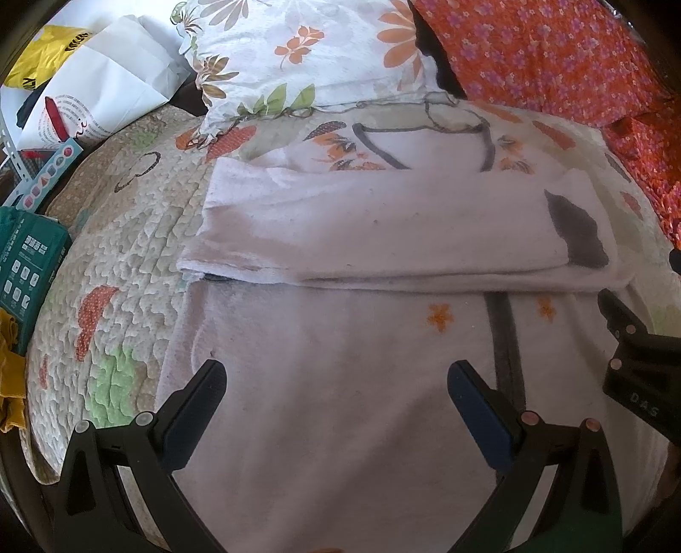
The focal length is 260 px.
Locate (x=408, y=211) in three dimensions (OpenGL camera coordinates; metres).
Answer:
(0.056, 0.057, -0.193)

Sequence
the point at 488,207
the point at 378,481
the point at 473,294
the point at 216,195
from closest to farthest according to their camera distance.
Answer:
1. the point at 378,481
2. the point at 473,294
3. the point at 488,207
4. the point at 216,195

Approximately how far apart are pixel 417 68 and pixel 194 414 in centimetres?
49.3

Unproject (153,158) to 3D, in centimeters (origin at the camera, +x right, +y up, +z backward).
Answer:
(-34.1, 23.5, -35.6)

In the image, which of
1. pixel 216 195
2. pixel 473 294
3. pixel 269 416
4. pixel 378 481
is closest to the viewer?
pixel 378 481

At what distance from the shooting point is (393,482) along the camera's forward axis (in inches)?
4.25

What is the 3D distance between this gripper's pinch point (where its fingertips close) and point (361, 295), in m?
0.051

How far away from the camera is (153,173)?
1.067ft

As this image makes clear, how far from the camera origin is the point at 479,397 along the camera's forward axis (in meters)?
0.075

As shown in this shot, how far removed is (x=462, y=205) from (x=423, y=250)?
0.062 meters

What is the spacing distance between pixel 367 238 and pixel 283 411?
128 millimetres

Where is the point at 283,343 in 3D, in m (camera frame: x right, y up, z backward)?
(-0.033, -0.037, -0.158)

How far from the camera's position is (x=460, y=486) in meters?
0.098

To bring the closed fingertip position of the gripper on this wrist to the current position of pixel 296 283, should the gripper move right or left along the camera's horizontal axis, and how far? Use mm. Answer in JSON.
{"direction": "left", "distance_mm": 27}

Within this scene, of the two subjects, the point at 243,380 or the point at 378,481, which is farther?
the point at 243,380

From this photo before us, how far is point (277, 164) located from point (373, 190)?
126 mm

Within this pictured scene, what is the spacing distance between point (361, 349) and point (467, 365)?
0.227 feet

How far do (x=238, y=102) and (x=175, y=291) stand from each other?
33.5 cm

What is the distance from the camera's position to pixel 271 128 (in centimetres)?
33.3

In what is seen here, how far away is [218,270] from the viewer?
16.6 cm

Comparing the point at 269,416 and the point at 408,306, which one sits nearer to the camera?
the point at 269,416

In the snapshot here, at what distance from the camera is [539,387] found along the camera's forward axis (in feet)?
0.387

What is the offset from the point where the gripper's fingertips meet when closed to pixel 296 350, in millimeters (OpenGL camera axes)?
(-24, -5, -24)

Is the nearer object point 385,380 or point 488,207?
point 385,380

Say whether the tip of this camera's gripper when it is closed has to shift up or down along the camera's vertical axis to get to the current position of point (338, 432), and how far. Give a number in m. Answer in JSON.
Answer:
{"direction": "down", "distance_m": 0.046}

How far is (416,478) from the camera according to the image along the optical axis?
0.349 ft

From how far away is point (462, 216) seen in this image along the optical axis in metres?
0.181
